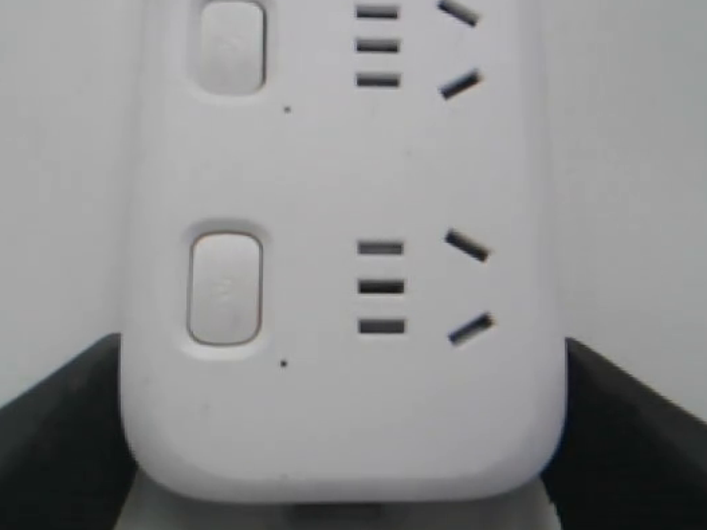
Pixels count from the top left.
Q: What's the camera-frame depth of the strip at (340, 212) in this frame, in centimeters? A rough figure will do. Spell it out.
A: Ten centimetres
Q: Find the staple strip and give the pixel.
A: No staple strip visible
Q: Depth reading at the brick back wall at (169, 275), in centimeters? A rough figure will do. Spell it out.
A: No brick back wall in view
